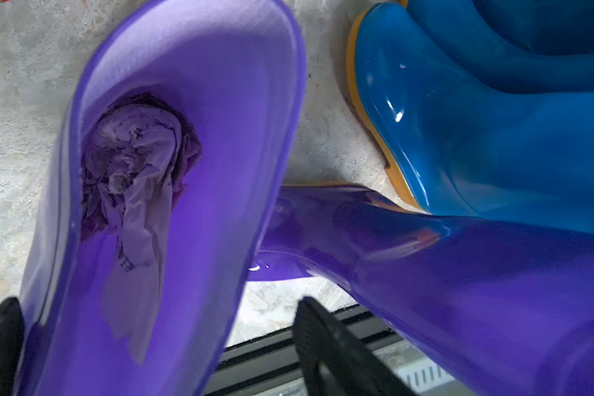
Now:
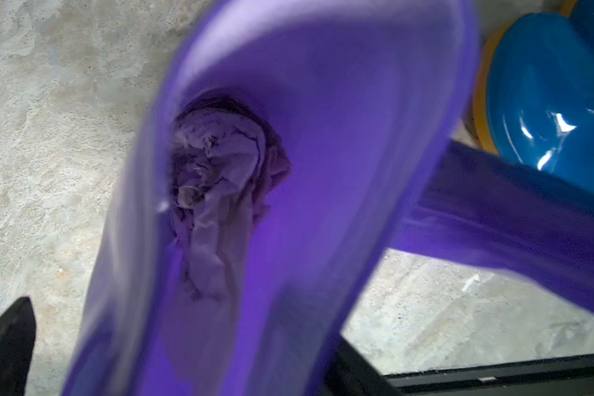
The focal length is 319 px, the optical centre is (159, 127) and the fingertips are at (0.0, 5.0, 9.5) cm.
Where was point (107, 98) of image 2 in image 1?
[30, 102]
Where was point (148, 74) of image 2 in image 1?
[69, 74]
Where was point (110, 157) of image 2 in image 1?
[38, 159]
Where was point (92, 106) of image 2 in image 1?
[14, 110]
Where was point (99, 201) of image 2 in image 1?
[30, 204]
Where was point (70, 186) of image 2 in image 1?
out of view
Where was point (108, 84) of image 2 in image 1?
[30, 87]
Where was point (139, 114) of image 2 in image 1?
[63, 115]
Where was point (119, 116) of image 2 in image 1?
[43, 118]
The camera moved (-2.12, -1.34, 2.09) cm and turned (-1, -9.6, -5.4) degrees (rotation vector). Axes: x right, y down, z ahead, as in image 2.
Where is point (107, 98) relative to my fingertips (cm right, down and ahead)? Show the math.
In image 1: (30, 102)
Lens distortion: small
Corrected for the turn = (30, 102) rotated by (1, 9.6, 5.4) degrees = (91, 89)
Parallax in x = 91 - 107 = -16 px
Pixels from centre = 91 - 159 = -68 px
Depth = (focal length × move right - pixels from centre × move ahead) / parallax = (319 × (-2.12) - (-68) × 2.09) / (-16) = (-676.28 - (-142.12)) / (-16) = -534.16 / (-16) = 33.4 cm
Right of the camera ≈ -5.4 cm
Down from the camera ≈ -2.8 cm
Offset = (right, down, depth) - fingertips = (-5.4, -2.8, 33.4) - (0.0, 5.0, 9.5) = (-5.4, -7.8, 23.9) cm
Between the fingers? no
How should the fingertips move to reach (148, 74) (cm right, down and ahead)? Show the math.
In image 1: (69, 74)
Lens distortion: small
Corrected for the turn = (69, 74) rotated by (1, 9.6, 5.4) degrees = (130, 64)
Parallax in x = 130 - 148 = -18 px
Pixels from centre = 130 - 159 = -29 px
Depth = (focal length × move right - pixels from centre × move ahead) / parallax = (319 × (-2.12) - (-29) × 2.09) / (-18) = (-676.28 - (-60.61)) / (-18) = -615.67 / (-18) = 34.2 cm
Right of the camera ≈ -1.1 cm
Down from the camera ≈ -5.3 cm
Offset = (right, down, depth) - fingertips = (-1.1, -5.3, 34.2) - (0.0, 5.0, 9.5) = (-1.1, -10.3, 24.7) cm
Between the fingers? no
